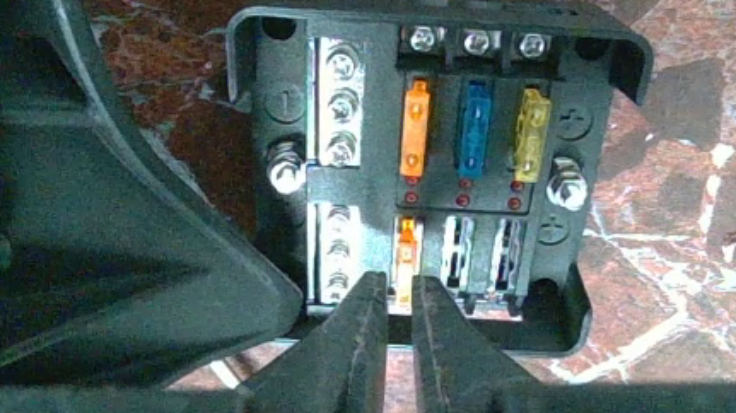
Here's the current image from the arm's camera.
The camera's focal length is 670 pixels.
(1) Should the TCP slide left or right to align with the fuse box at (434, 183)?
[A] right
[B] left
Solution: A
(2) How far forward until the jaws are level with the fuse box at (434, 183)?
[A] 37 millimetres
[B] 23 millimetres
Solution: B
